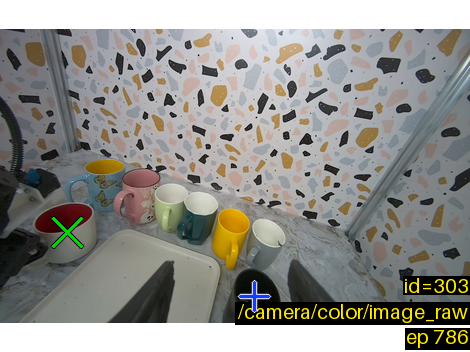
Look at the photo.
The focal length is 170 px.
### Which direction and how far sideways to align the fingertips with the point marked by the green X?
It's 295 mm to the left.

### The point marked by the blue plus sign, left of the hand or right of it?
The answer is right.

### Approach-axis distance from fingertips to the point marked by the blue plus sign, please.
I'd say 125 mm.

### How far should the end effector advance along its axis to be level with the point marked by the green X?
164 mm ahead.

